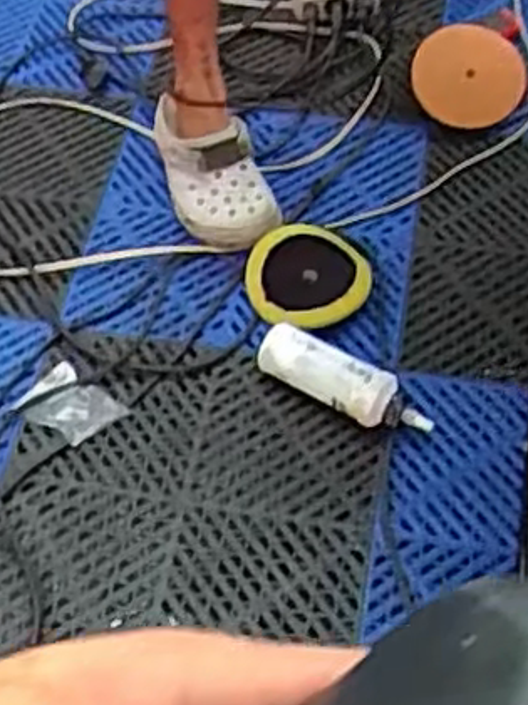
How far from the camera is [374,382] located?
1176 mm

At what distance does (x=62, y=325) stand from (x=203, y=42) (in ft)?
1.255

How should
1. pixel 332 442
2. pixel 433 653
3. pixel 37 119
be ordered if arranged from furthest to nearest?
pixel 37 119
pixel 332 442
pixel 433 653

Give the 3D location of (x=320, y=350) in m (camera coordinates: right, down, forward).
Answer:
(0.062, -0.002, 1.190)

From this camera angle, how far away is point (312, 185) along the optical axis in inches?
55.84

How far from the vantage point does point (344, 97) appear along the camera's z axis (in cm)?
147.5

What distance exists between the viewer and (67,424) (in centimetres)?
120.9

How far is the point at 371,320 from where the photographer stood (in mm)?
1268

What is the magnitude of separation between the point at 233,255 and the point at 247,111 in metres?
0.258

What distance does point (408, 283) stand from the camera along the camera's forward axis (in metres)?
1.337

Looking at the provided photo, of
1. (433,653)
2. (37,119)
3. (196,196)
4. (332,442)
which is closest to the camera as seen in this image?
(433,653)

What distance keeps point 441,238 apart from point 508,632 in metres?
1.201

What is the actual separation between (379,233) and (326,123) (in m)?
0.198

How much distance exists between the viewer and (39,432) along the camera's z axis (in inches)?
47.52

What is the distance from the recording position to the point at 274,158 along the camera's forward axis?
146.0 centimetres

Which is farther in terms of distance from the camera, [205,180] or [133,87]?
[133,87]

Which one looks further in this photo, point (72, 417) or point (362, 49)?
point (362, 49)

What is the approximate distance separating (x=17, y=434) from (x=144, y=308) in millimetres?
218

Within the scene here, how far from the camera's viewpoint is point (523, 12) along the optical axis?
162.5 centimetres

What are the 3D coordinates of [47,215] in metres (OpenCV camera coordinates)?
(-0.276, -0.175, 1.390)

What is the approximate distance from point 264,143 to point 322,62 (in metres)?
0.142

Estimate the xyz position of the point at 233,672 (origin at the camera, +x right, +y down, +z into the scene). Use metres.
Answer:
(-0.006, 0.068, 0.232)
